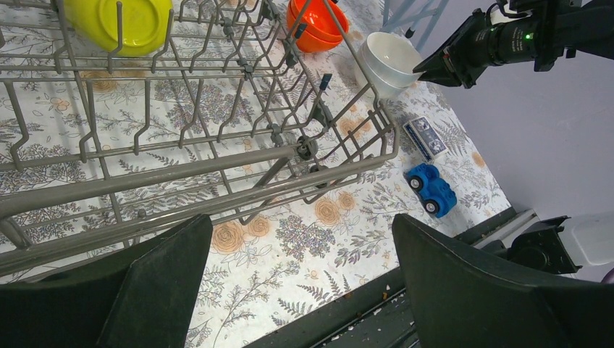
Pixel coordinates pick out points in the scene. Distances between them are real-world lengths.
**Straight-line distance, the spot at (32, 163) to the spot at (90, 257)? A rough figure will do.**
approx 11cm

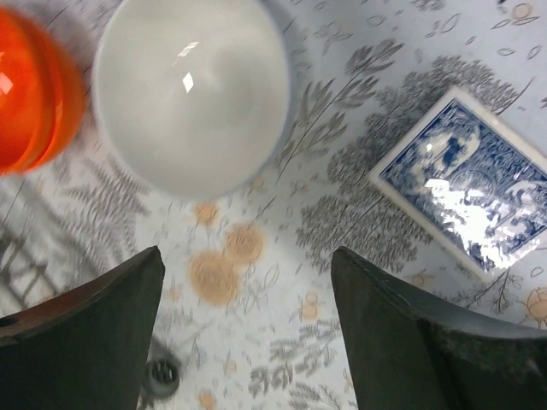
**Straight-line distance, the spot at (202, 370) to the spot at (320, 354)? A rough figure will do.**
approx 11cm

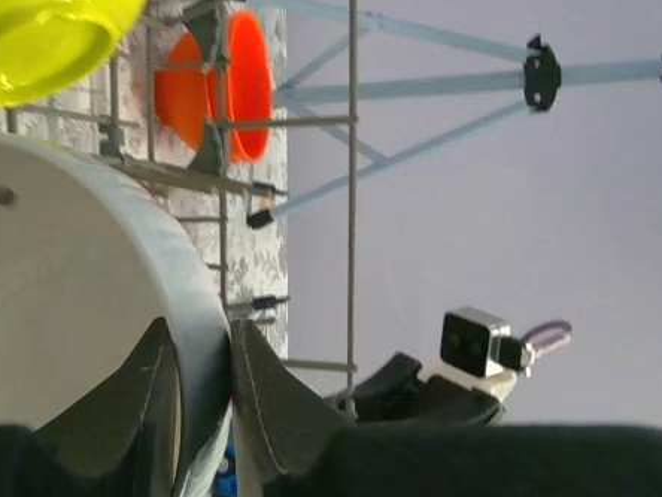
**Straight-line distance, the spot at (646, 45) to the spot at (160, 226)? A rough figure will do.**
approx 85cm

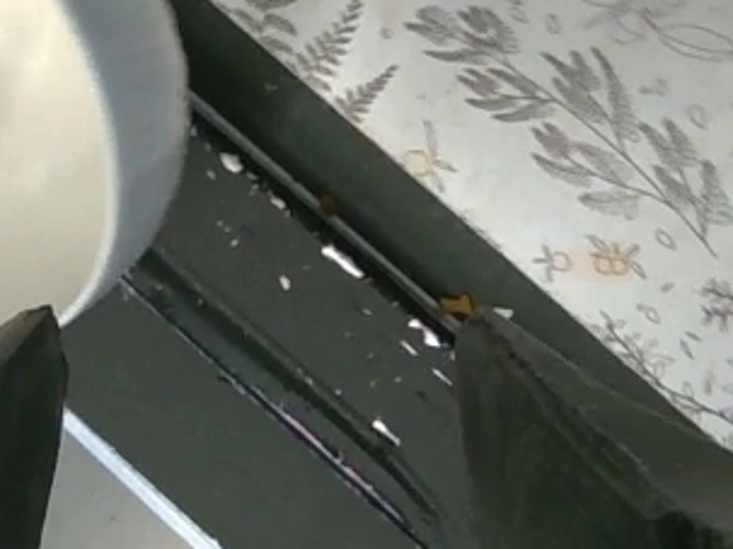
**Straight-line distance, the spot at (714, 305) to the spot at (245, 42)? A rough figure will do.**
approx 16cm

